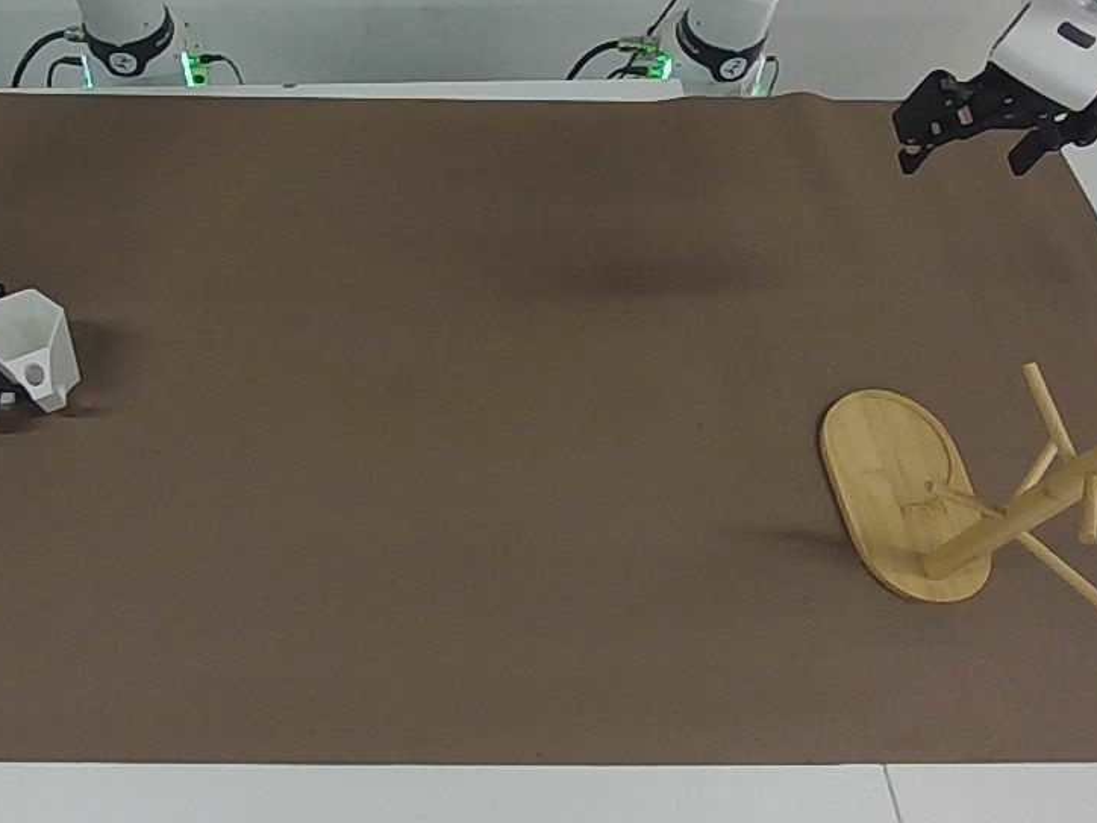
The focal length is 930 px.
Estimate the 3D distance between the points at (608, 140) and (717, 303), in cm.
27.4
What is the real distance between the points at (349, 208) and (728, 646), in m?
0.626
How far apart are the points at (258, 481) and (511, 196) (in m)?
0.466
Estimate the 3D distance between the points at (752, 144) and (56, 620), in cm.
96.8
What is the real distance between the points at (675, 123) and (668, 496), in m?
0.524
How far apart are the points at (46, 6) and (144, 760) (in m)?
1.514
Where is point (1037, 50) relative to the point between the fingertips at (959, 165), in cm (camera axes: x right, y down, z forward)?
-6.3, -4.8, -19.1
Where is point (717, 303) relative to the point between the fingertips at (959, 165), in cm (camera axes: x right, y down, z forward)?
-10.5, 12.2, 29.2
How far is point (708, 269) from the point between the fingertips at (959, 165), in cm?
34.7
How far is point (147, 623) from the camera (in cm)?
84.4
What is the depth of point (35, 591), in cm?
86.0
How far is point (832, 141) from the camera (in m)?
1.197
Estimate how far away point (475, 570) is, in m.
0.879
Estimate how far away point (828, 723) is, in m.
0.802
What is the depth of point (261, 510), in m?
0.911
